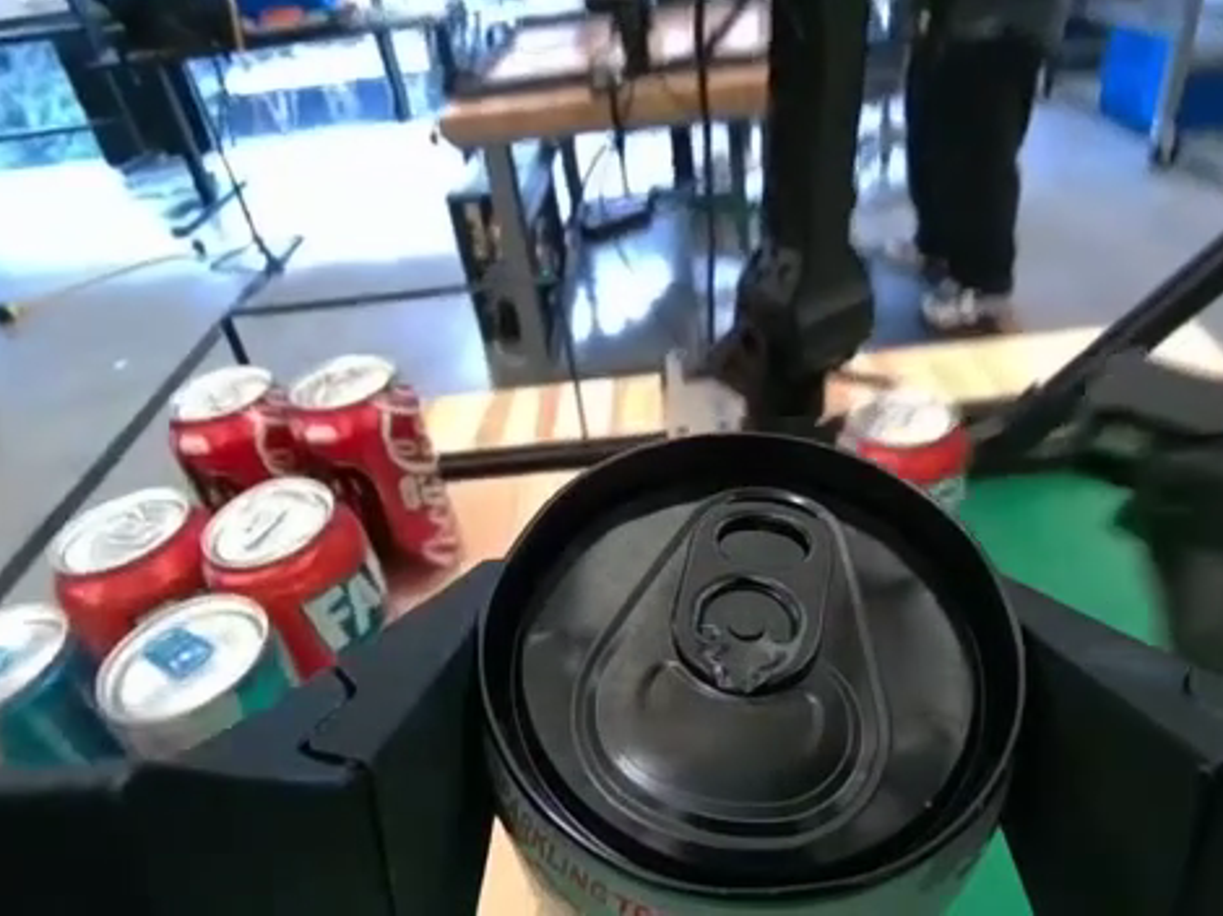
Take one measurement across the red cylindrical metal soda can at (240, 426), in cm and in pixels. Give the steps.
Real size ~ 5.5 cm
Edge pixels: (175, 456), (284, 407)
Size in the image = sqrt((284 - 175)**2 + (456 - 407)**2) = 120 px
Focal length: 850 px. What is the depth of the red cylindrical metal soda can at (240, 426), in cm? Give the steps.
Depth = focal length * real size / size in the image = 850 * 5.5 / 120 = 39.0 cm
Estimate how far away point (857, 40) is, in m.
0.422
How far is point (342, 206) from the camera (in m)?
3.263
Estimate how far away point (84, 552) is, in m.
0.329
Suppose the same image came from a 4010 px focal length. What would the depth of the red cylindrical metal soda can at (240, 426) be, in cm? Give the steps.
Depth = focal length * real size / size in the image = 4010 * 5.5 / 120 = 183.8 cm
